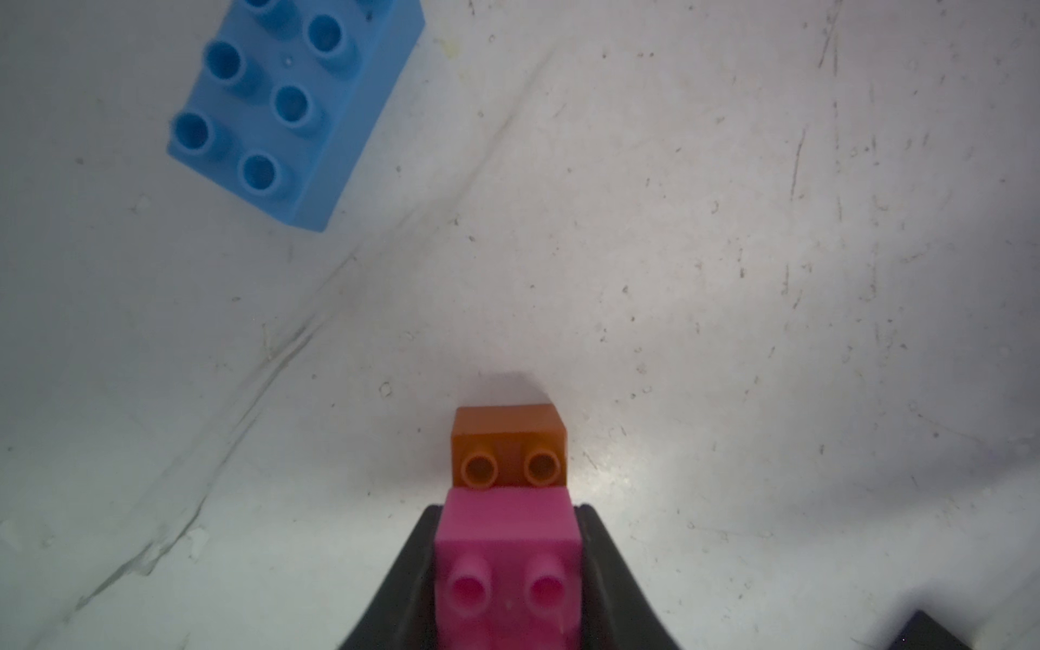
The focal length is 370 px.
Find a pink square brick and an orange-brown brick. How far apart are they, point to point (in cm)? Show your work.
Pink square brick: pixel (508, 568), depth ≈ 7.6 cm
Orange-brown brick: pixel (508, 443), depth ≈ 9.6 cm
Gap in the image plane ≈ 1.8 cm
Depth gap = 9.6 - 7.6 = 2.0 cm
Distance = sqrt(gap in the image plane^2 + depth gap^2) = sqrt(1.8^2 + 2.0^2) = 2.7 cm
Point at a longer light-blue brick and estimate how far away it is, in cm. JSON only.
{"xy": [293, 106], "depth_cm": 8.4}
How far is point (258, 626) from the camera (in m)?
0.120
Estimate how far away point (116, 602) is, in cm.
11.6
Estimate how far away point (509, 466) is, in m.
0.096
